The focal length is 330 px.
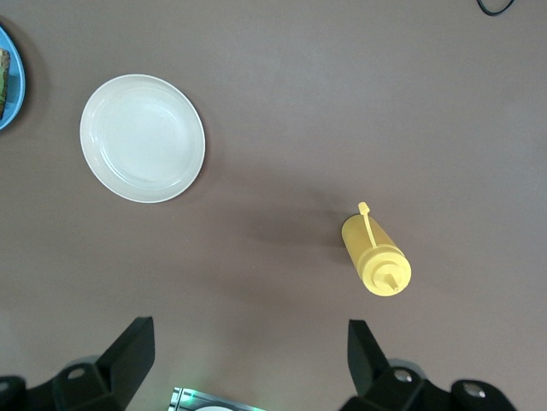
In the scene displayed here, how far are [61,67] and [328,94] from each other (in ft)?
1.382

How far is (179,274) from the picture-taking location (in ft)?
1.978

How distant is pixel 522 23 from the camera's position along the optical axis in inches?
18.89

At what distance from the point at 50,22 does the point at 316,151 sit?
45.1cm

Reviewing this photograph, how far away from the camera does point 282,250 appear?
0.584 m

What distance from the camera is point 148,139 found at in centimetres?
53.4

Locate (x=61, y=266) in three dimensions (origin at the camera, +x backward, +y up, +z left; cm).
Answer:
(-60.5, -11.0, 39.6)

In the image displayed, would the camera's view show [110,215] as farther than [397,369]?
Yes

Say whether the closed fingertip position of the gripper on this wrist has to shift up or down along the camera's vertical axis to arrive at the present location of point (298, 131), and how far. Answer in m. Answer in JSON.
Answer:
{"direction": "up", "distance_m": 0.180}

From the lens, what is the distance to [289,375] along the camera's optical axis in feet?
2.154

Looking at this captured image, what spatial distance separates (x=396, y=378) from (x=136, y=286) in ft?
1.957

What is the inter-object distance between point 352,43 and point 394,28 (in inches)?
2.52

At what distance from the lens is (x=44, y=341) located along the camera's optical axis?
25.50 inches

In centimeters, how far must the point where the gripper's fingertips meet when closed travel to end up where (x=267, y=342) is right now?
51.5

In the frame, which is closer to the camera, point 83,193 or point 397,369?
point 397,369

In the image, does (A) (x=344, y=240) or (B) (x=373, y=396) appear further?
(A) (x=344, y=240)

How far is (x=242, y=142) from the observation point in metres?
0.536

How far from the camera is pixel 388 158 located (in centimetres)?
53.6

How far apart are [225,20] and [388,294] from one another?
0.449 m

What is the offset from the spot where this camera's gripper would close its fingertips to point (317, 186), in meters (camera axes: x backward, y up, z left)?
(-0.388, 0.094, -0.080)

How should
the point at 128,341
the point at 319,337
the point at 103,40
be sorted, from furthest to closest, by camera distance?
the point at 319,337, the point at 103,40, the point at 128,341

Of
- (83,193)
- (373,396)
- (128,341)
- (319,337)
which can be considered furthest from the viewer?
(319,337)

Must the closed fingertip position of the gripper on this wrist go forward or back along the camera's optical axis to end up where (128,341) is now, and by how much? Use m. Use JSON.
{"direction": "back", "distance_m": 0.037}

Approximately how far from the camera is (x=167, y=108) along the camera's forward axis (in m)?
0.519

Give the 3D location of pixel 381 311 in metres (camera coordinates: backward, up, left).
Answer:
(-0.611, -0.193, -0.197)

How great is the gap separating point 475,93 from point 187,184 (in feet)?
1.553

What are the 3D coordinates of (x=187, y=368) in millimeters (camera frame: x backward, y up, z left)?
(-658, -323, 176)
